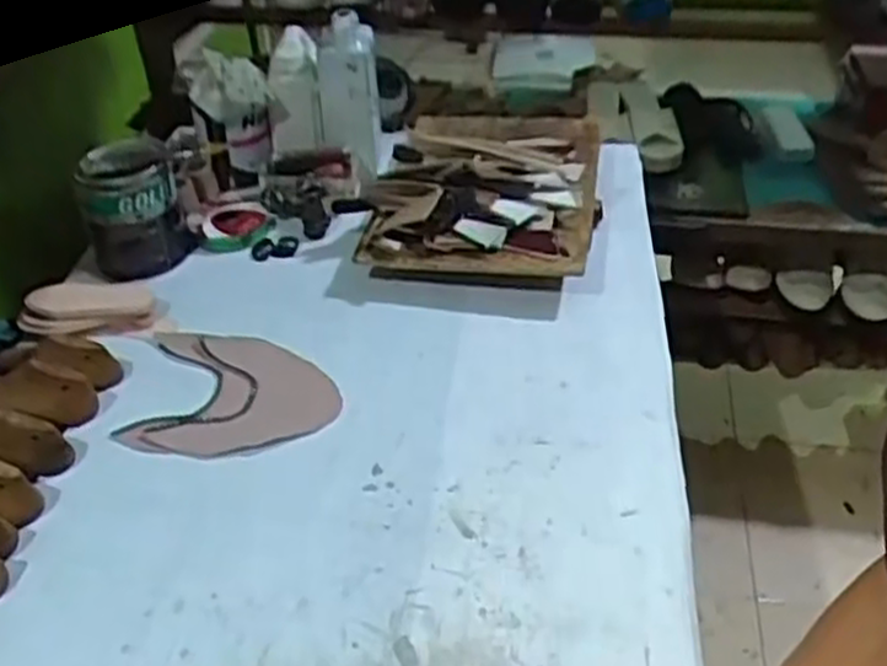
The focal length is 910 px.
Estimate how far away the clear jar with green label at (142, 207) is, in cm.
104.4
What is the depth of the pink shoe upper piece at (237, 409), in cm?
90.8
